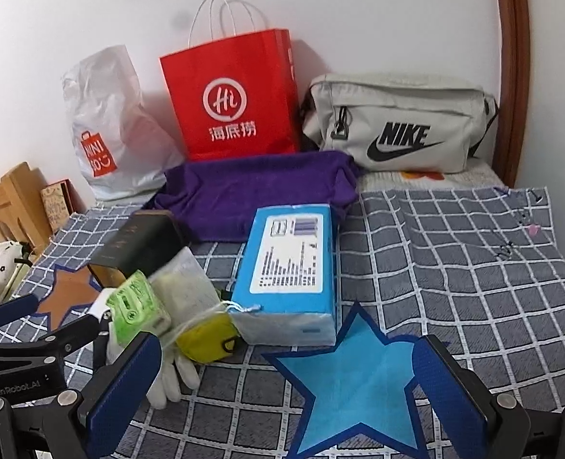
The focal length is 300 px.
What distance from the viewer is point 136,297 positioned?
0.252 m

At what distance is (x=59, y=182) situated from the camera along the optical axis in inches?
31.82

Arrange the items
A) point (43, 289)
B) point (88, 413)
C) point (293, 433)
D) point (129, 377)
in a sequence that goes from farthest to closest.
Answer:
1. point (43, 289)
2. point (293, 433)
3. point (129, 377)
4. point (88, 413)

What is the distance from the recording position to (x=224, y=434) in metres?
0.203

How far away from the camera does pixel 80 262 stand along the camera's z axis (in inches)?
17.16

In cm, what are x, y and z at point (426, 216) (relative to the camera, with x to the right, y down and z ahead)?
(21.0, -2.1, 39.9)

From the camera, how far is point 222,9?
0.500 metres

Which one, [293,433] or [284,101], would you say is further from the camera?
[284,101]

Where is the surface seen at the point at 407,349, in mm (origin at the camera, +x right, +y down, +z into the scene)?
(111, 105, 232)

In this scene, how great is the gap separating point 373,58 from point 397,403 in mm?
609

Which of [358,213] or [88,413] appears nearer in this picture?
[88,413]

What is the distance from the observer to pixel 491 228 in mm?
356

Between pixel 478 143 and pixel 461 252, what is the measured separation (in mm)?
390

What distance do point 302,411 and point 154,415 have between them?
141mm

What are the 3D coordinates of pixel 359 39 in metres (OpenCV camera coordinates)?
(0.156, -0.397, 0.510)

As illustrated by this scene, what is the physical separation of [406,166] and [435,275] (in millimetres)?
270

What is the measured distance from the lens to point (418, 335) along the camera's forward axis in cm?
23.9

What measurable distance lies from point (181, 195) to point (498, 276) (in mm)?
536

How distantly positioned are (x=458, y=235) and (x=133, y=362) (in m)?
0.400

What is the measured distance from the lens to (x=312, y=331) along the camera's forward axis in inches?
9.82

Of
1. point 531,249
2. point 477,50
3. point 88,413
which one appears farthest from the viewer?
point 477,50

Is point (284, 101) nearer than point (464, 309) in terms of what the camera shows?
No

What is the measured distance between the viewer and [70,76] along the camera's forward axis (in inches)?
16.29
